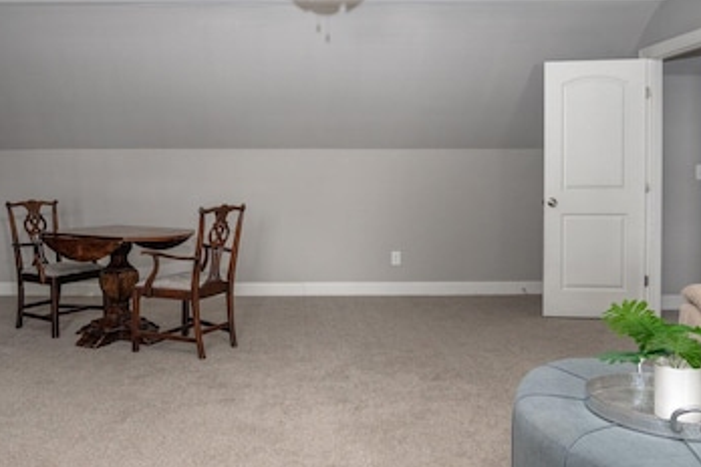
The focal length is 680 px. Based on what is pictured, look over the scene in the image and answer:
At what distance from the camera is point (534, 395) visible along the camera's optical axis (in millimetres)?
2202

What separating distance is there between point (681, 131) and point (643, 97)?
0.77m

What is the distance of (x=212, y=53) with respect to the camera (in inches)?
197

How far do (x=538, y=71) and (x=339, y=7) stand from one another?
1723 millimetres

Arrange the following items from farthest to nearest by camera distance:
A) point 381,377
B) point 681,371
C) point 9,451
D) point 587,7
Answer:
point 587,7, point 381,377, point 9,451, point 681,371

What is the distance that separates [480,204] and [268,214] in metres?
1.87

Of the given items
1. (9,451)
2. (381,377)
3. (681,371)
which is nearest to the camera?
(681,371)

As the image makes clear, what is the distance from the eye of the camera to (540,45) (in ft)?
17.2

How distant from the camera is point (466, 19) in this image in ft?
16.3

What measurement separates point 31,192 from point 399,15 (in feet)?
11.5

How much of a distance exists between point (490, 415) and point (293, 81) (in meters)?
3.08

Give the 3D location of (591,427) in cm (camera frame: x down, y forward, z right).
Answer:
(52, 196, 65)

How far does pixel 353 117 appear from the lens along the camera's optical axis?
565cm

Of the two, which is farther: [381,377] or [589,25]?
[589,25]

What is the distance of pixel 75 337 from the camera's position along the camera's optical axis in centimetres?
447

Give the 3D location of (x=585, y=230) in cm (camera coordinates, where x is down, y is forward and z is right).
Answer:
(-3, 530, 175)

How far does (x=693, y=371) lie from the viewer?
197 centimetres

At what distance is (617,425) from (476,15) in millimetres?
3656

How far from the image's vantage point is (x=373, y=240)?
6036 mm

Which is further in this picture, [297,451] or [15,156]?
[15,156]

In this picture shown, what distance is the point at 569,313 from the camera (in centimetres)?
537

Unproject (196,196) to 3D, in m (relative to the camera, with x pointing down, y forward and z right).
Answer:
(-0.33, 5.86, -1.37)

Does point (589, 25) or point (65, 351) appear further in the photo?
point (589, 25)
